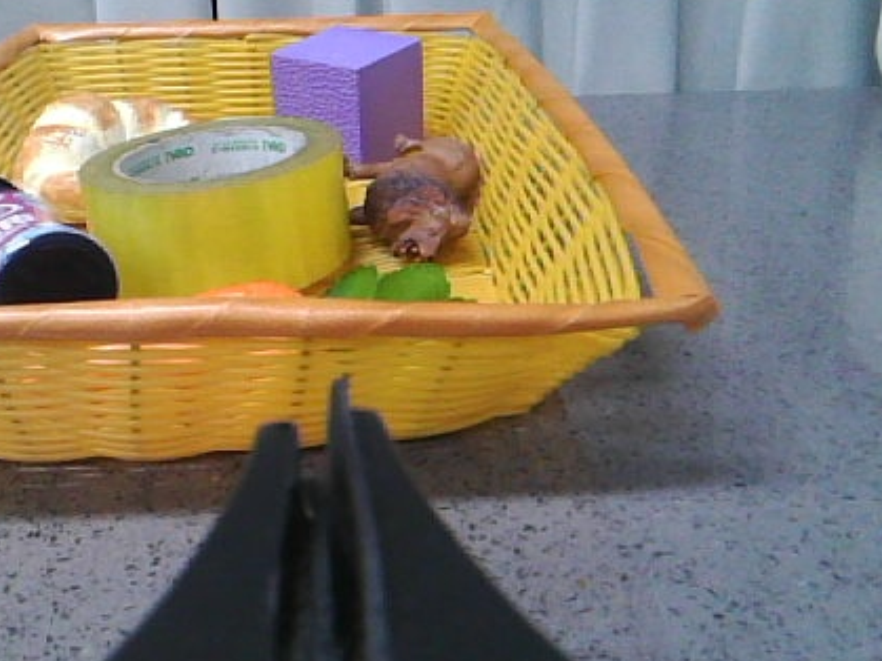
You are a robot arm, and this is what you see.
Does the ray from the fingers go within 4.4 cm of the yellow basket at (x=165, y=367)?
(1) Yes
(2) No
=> (2)
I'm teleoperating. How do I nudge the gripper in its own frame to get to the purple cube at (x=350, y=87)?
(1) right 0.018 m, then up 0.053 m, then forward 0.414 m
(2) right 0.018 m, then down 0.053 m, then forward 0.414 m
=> (2)
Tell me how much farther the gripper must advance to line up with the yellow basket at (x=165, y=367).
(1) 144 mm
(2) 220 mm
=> (1)
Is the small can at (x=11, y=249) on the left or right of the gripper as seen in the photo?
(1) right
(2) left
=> (2)
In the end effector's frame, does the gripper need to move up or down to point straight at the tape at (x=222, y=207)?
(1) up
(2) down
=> (2)
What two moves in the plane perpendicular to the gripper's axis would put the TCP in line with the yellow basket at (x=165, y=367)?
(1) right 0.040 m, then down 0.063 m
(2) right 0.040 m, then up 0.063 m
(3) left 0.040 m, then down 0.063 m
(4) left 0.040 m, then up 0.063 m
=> (3)
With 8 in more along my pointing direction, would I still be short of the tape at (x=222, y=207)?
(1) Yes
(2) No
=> (1)
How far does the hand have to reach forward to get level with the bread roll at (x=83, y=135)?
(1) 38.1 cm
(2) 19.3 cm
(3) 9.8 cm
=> (1)
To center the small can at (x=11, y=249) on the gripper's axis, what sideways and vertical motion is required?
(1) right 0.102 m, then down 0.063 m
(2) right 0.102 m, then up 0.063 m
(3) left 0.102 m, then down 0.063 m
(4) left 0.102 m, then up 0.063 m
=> (3)
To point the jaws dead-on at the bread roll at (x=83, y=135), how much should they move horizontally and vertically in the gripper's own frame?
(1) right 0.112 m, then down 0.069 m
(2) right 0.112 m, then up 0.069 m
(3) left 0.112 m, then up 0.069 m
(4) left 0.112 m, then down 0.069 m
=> (4)
